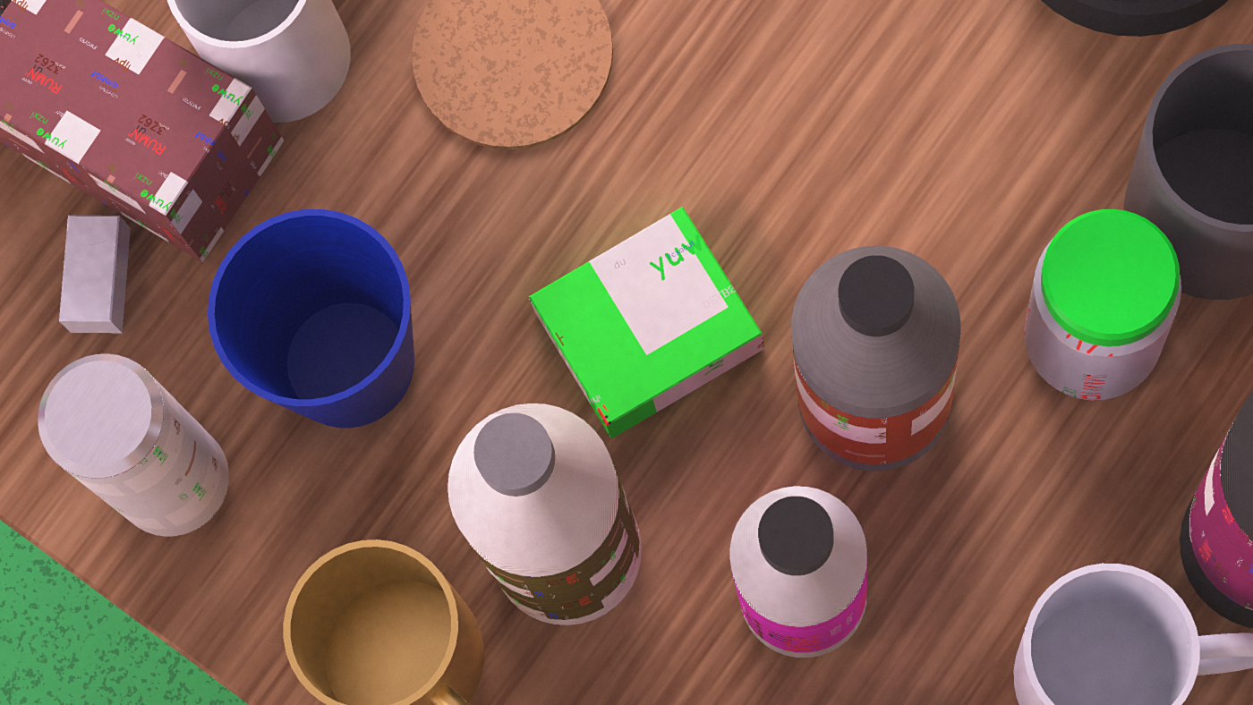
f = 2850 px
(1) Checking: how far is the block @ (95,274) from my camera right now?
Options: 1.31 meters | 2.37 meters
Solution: 1.31 meters
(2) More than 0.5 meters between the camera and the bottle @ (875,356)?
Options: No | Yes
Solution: Yes
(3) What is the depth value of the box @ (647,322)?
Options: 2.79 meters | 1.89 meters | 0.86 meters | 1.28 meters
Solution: 1.28 meters
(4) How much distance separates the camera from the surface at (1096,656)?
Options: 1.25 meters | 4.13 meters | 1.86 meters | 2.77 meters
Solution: 1.25 meters
